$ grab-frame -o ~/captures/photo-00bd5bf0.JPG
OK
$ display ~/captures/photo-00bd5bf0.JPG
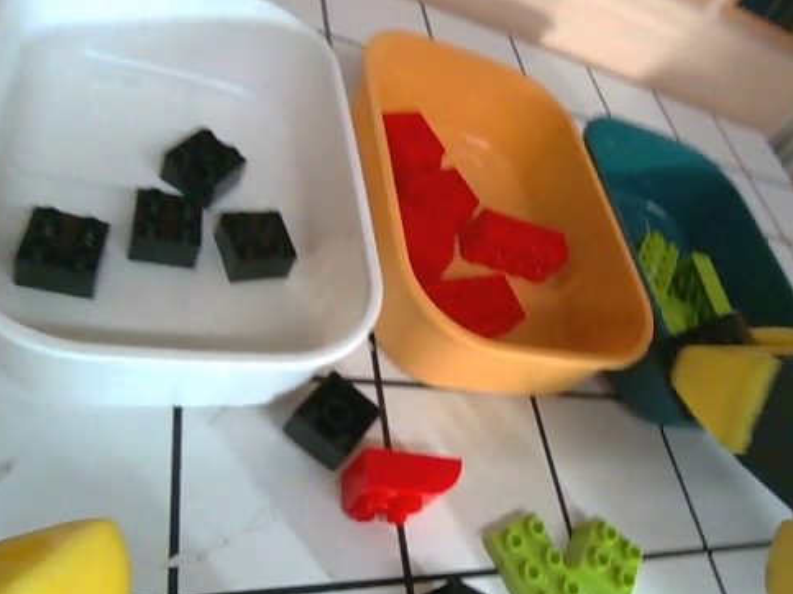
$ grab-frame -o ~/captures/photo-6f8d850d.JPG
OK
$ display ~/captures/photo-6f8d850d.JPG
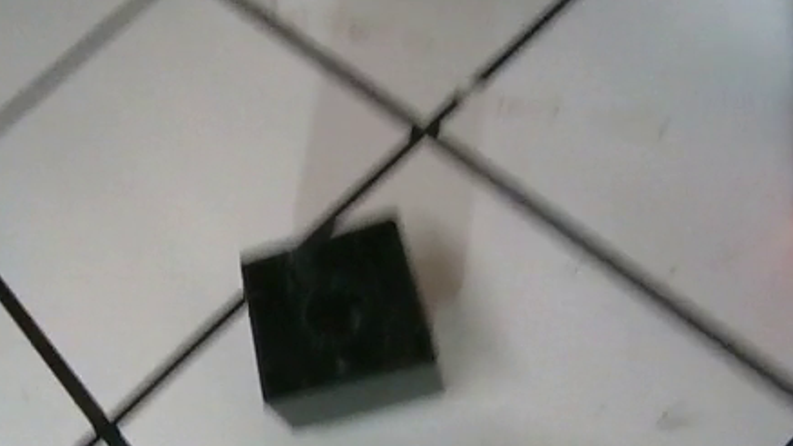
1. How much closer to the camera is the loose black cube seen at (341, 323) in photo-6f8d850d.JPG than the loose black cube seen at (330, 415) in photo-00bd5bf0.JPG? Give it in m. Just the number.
0.164
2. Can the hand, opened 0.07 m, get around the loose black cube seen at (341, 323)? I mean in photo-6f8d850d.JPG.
Yes
